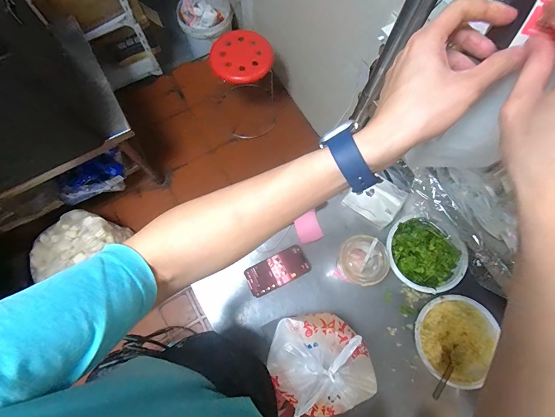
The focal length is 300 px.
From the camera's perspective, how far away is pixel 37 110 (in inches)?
35.54

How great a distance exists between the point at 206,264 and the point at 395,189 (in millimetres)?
543

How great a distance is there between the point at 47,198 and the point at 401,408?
57.49 inches

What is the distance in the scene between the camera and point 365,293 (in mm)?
697

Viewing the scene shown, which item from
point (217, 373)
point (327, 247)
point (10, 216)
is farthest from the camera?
point (10, 216)

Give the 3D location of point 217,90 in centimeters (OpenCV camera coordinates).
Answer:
(-34.3, -66.9, 171.3)

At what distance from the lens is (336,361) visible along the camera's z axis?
1.662 ft

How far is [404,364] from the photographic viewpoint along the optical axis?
2.113 ft

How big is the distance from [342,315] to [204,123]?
1435mm

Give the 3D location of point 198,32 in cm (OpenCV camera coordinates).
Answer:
(-49.0, -108.2, 186.2)

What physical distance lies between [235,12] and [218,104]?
61.0cm

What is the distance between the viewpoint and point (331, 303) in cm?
70.3

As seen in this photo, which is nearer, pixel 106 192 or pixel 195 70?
pixel 106 192

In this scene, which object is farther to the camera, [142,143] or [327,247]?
[142,143]

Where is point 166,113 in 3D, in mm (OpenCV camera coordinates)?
(-646, -549, 1756)

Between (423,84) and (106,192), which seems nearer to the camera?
(423,84)

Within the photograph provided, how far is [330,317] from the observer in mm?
589

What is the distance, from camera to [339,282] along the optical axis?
2.321 ft

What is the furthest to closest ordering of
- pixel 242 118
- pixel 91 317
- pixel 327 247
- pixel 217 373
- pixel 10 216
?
pixel 242 118
pixel 10 216
pixel 327 247
pixel 217 373
pixel 91 317

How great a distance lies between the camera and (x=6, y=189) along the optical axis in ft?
3.282

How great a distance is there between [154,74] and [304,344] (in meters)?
1.892

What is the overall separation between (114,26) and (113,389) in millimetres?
1802

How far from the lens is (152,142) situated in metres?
1.783
